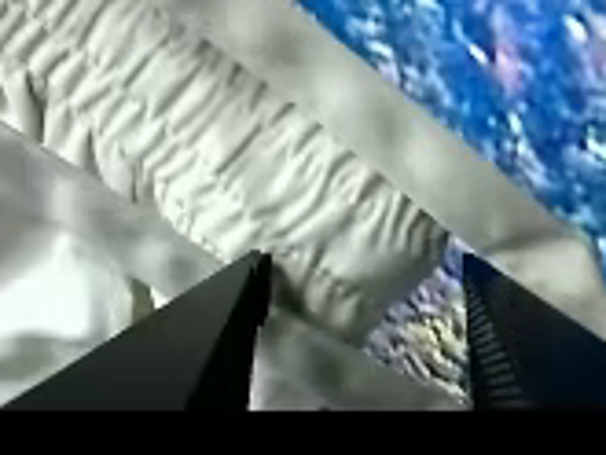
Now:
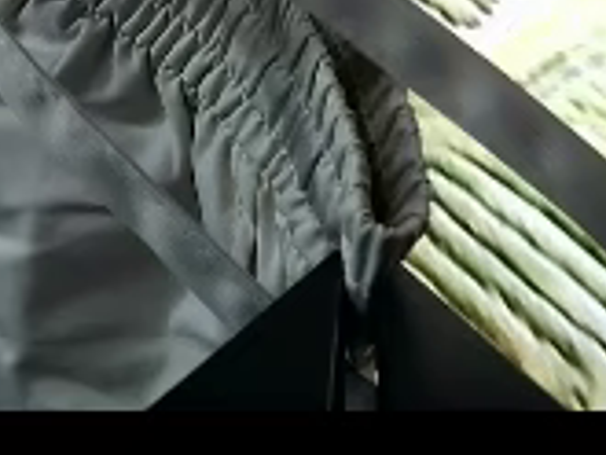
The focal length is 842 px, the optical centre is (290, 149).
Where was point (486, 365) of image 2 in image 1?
on the gripper
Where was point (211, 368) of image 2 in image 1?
on the gripper
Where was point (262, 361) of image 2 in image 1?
on the gripper
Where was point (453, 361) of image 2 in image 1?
on the gripper
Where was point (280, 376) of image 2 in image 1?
on the gripper
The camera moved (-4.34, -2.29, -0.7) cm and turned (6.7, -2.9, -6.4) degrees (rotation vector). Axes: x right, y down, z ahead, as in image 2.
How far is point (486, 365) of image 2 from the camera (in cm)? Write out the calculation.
In image 1: it moves with the camera, so can't triangulate
Estimated depth ~ 11.5 cm
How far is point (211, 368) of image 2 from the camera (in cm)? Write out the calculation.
In image 1: it moves with the camera, so can't triangulate
Estimated depth ~ 11.3 cm
